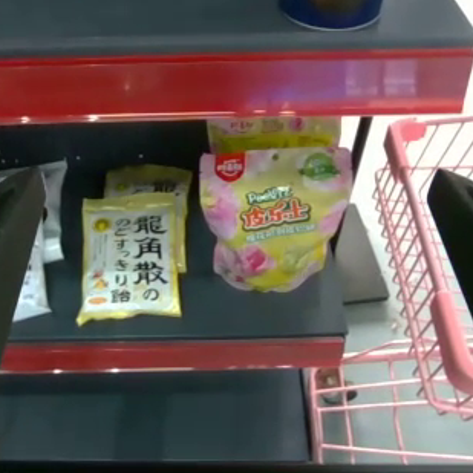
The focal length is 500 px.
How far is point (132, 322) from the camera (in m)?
0.660
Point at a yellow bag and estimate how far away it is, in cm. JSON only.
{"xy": [132, 256], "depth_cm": 69.6}
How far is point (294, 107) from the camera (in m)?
0.315
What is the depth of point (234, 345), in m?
0.657
